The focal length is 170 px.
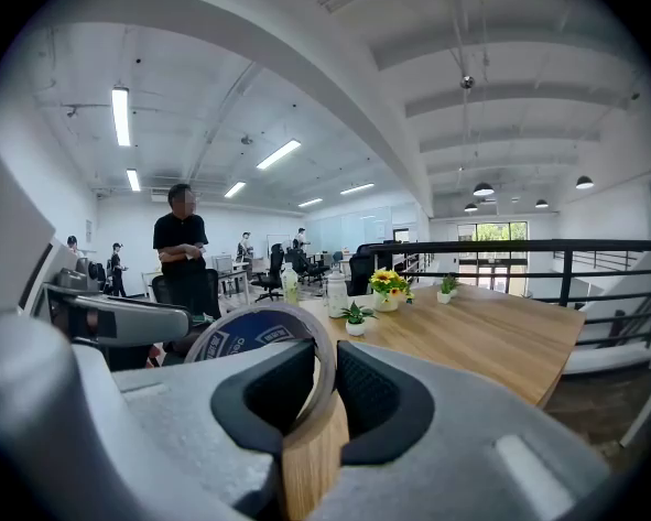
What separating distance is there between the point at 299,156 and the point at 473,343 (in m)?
4.968

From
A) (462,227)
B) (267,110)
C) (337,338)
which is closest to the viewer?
(337,338)

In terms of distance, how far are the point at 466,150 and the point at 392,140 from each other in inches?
128.78

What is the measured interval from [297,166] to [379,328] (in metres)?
5.200

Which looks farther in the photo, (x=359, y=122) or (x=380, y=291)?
(x=359, y=122)

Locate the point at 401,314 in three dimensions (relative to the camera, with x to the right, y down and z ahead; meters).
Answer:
(0.288, 0.205, 0.582)

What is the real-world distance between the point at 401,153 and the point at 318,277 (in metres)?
3.478

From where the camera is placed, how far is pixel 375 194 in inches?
207.88

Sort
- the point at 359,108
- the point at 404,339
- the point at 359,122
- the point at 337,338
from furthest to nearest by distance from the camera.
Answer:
1. the point at 359,122
2. the point at 359,108
3. the point at 337,338
4. the point at 404,339

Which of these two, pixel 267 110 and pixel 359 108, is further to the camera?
pixel 267 110

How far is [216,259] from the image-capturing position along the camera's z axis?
6.925 feet

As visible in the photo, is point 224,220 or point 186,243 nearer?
point 186,243

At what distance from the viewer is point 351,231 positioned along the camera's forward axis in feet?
18.465

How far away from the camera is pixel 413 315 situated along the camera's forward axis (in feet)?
1.835

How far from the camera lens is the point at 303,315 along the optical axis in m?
0.111

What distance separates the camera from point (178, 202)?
1148mm

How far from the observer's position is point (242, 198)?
5.531 metres

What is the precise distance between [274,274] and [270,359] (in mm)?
3070

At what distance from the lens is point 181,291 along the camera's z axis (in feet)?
3.515

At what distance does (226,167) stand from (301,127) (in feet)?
8.295

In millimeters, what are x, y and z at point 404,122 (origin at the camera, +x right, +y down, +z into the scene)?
(1584, -2775, 2586)

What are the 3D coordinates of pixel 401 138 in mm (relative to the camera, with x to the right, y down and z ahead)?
(1219, -1978, 2189)

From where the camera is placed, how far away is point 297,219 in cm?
654.0
